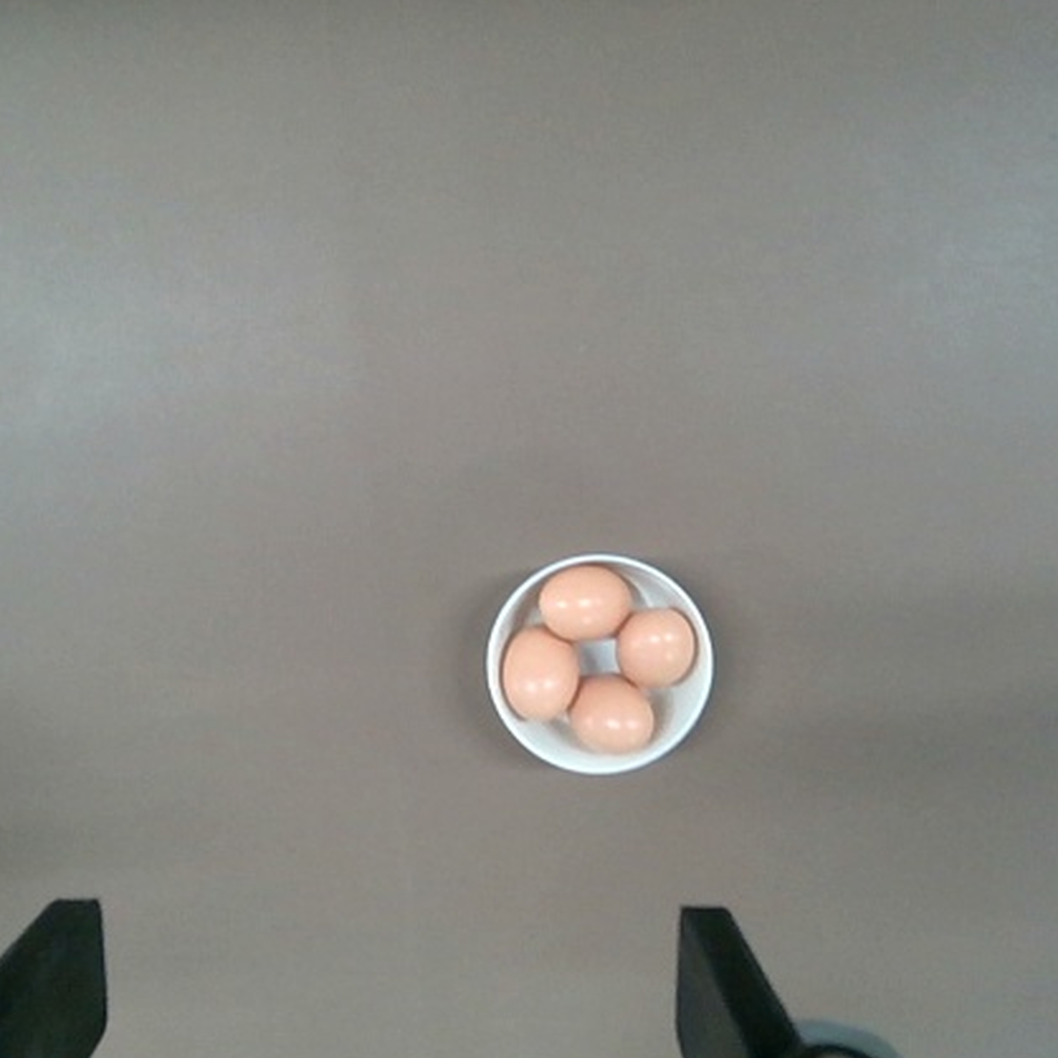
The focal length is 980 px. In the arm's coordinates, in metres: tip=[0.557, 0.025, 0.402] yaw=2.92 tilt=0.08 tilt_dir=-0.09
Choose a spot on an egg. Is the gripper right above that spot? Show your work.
Egg: at (540, 661)
Spot straight below the gripper: (496, 585)
Offset right in the image: about 0.025 m
Offset up in the image: about -0.034 m
Image right, in the arm's axes = (cos(yaw), sin(yaw)) = (cos(2.92), sin(2.92)) = (-0.976, 0.220)
Image up, in the arm's axes = (-sin(yaw), cos(yaw)) = (-0.220, -0.976)
Move = offset right * image right + offset up * image up = 0.025 * (-0.976, 0.220) + (-0.034) * (-0.220, -0.976) = (-0.017, 0.039) m
New position = tip + move = (0.557, 0.025) + (-0.017, 0.039) = (0.540, 0.064) m
Length of the move = sqrt((-0.017)^2 + 0.039^2) = 0.043 m
Lined up (within 0.02 m)? 0.043 >= 0.02, so no
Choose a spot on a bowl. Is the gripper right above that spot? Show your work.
Bowl: at (679, 704)
Spot straight below the gripper: (496, 585)
Offset right in the image: about 0.100 m
Offset up in the image: about -0.061 m
Image right, in the arm's axes = (cos(yaw), sin(yaw)) = (cos(2.92), sin(2.92)) = (-0.976, 0.220)
Image up, in the arm's axes = (-sin(yaw), cos(yaw)) = (-0.220, -0.976)
Move = offset right * image right + offset up * image up = 0.100 * (-0.976, 0.220) + (-0.061) * (-0.220, -0.976) = (-0.084, 0.082) m
New position = tip + move = (0.557, 0.025) + (-0.084, 0.082) = (0.473, 0.107) m
Length of the move = sqrt((-0.084)^2 + 0.082^2) = 0.117 m
Lined up (within 0.02 m)? 0.117 >= 0.02, so no
